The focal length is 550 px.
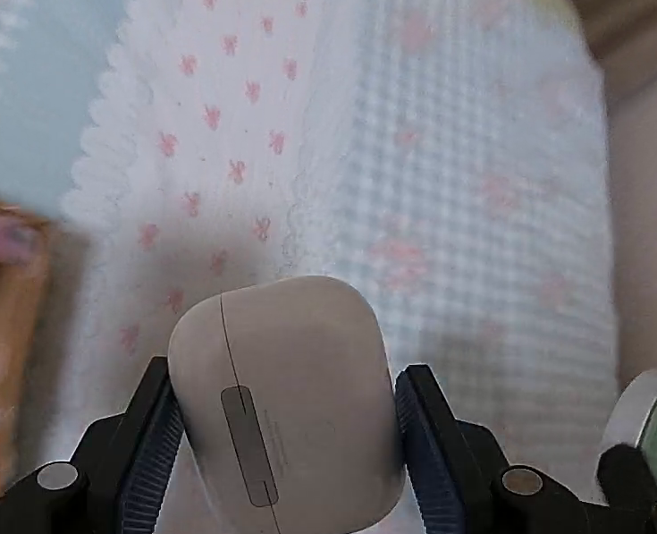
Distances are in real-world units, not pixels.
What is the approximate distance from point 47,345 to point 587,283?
1.538 feet

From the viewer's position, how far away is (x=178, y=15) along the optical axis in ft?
1.141

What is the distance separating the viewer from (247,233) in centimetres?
34.5

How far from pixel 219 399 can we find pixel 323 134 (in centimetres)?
31.5

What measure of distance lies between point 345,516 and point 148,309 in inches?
9.21

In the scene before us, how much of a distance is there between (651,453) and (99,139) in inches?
12.63

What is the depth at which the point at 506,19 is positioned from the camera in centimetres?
51.2

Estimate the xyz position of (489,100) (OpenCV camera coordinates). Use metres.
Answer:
(0.149, -0.151, 0.475)

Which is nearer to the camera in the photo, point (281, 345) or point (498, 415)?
point (281, 345)

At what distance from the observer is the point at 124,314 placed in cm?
29.9

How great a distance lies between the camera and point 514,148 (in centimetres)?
48.0

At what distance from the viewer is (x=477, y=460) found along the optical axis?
0.083m

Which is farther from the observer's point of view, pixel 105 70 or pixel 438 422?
pixel 105 70

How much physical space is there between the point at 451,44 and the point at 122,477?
47.9cm

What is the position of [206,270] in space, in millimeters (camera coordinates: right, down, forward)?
(-74, 2, 329)

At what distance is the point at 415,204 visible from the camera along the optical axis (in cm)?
41.3

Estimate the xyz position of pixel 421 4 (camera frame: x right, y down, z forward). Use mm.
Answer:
(88, -238, 458)

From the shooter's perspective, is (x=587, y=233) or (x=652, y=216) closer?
(x=587, y=233)

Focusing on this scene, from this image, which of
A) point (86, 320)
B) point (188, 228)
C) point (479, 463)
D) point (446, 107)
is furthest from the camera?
point (446, 107)

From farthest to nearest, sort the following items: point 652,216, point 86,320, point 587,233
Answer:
1. point 652,216
2. point 587,233
3. point 86,320

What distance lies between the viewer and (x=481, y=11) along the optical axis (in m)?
0.494

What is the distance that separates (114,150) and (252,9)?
0.155m

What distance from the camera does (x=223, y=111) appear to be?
35.2cm
